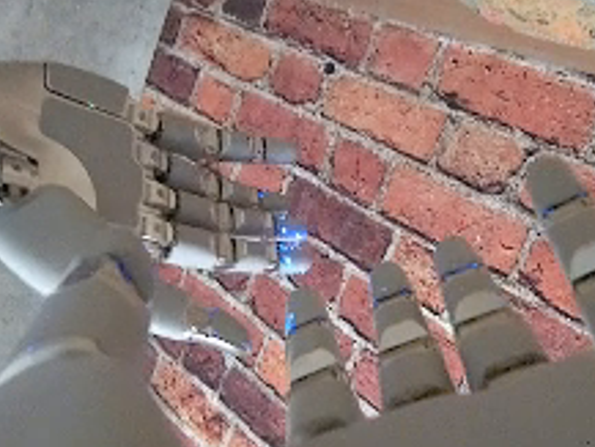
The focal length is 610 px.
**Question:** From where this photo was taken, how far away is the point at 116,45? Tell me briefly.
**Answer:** Depth: 108.8 centimeters.

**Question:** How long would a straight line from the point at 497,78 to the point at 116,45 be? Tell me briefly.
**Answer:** Just about 69.5 centimeters.

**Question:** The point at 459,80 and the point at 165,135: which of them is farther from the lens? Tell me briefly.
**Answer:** Probably the point at 459,80.

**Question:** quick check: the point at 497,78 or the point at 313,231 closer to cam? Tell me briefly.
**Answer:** The closer one is the point at 497,78.

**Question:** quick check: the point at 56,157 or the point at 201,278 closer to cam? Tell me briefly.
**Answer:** The point at 56,157.

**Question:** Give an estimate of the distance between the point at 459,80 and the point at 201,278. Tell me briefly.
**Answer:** Roughly 47.6 centimeters in a straight line.

